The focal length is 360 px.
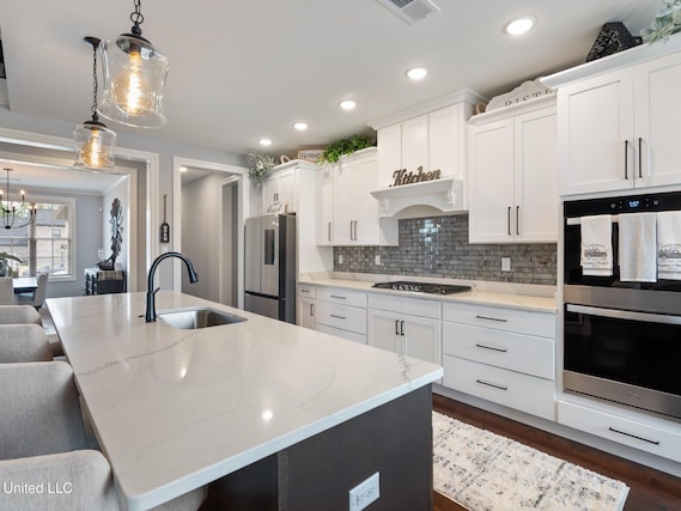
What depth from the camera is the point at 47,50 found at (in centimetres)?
235

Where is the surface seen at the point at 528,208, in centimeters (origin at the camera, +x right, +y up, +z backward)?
(138, 34, -258)

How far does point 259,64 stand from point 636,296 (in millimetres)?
2745

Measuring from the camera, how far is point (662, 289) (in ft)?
6.00

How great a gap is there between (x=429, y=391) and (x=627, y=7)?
2307 mm

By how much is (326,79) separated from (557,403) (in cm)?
276

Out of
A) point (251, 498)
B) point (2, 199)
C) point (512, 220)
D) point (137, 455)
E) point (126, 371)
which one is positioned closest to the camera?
point (137, 455)

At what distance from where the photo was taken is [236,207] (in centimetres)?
513

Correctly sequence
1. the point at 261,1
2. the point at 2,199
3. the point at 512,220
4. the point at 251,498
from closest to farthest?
the point at 251,498
the point at 261,1
the point at 512,220
the point at 2,199

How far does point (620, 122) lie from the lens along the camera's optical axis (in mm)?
1982

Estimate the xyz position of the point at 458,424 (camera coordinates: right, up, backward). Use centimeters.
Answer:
(82, -117, -245)

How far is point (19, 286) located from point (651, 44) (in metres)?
7.10

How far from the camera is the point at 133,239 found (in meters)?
4.81

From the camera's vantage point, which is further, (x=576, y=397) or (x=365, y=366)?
(x=576, y=397)

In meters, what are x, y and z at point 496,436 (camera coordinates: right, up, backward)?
(1.01, -1.17, -2.28)

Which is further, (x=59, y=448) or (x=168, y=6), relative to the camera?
(x=168, y=6)

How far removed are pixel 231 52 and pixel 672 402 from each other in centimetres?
326

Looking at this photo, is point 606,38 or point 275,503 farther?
point 606,38

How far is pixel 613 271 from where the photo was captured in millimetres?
1985

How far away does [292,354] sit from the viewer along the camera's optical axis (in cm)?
126

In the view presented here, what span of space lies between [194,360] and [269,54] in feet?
6.71

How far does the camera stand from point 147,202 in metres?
4.23

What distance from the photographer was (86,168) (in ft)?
8.35
